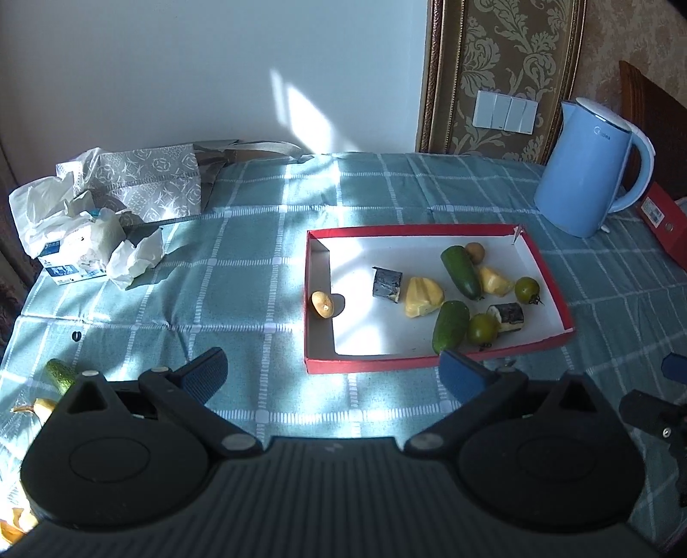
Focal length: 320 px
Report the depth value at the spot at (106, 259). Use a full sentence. The camera sees the spot at (106, 259) at a depth of 39 cm.
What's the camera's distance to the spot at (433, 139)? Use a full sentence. The range from the camera to the spot at (433, 139) is 64 cm.
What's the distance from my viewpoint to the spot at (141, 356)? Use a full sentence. The spot at (141, 356) has a depth from the camera of 32 cm.
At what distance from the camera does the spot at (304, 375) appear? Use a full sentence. In camera coordinates, the spot at (304, 375) has a depth of 31 cm.
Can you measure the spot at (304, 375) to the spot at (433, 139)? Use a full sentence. The spot at (304, 375) and the spot at (433, 139) are 58 cm apart.
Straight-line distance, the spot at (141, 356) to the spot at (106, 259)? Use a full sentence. The segment joining the spot at (141, 356) and the spot at (106, 259) has a length of 18 cm.
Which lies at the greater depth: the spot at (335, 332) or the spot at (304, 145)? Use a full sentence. As for the spot at (335, 332) and the spot at (304, 145), the farther away is the spot at (304, 145).
